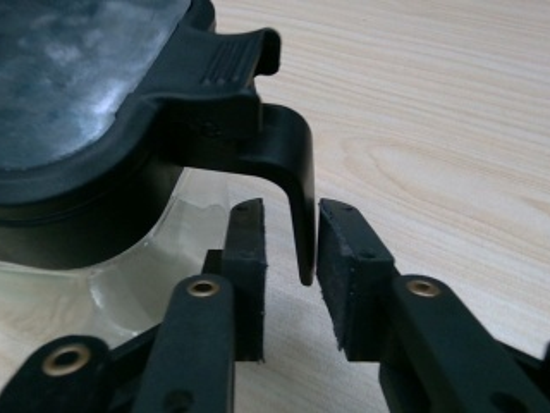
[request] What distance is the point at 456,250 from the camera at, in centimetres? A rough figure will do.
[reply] 15 cm
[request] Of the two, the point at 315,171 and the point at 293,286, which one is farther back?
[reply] the point at 315,171
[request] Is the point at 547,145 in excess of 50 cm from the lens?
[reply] no
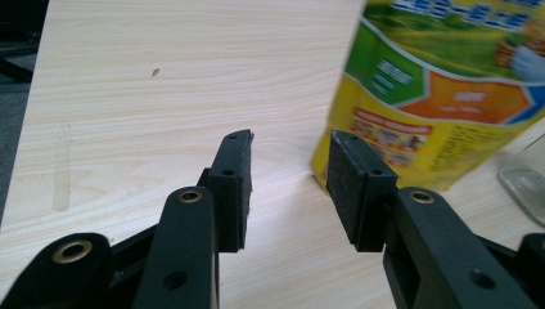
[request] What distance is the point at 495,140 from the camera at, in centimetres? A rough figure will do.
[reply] 17 cm
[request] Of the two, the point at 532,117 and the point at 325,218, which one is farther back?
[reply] the point at 325,218
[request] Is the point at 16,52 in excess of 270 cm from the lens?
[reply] no
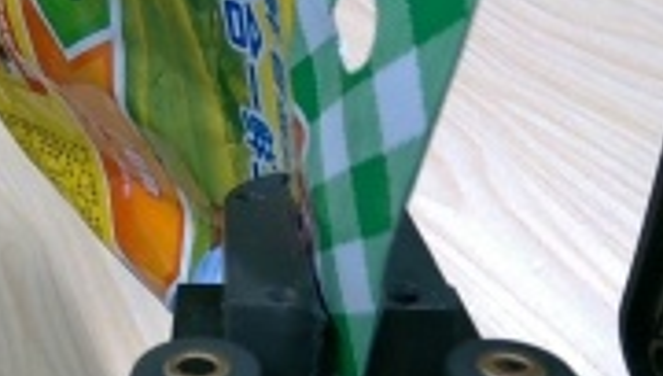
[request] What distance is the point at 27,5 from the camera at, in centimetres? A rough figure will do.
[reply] 15 cm
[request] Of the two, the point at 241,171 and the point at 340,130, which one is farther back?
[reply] the point at 241,171
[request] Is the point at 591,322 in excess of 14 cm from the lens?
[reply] yes
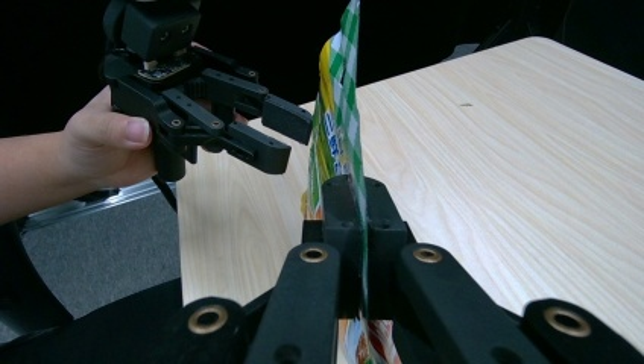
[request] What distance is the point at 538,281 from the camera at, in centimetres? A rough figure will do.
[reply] 26 cm
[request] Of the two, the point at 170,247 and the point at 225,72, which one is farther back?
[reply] the point at 170,247
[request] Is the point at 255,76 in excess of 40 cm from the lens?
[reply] no
